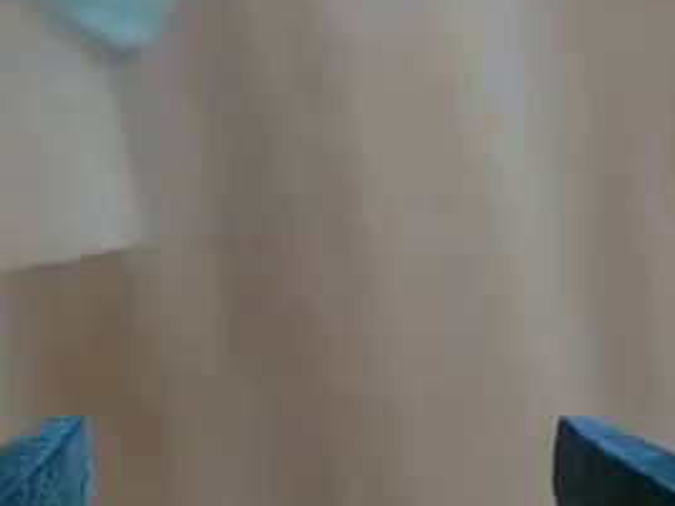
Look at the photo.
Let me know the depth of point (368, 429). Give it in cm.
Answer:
19.2 centimetres.
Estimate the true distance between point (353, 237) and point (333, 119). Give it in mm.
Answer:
28 millimetres.
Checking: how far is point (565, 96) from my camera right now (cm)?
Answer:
20.9 centimetres.
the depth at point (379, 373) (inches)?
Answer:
7.6 inches.
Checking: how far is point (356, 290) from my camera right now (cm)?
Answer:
19.4 centimetres.
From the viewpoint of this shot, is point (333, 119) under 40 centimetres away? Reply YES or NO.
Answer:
YES.
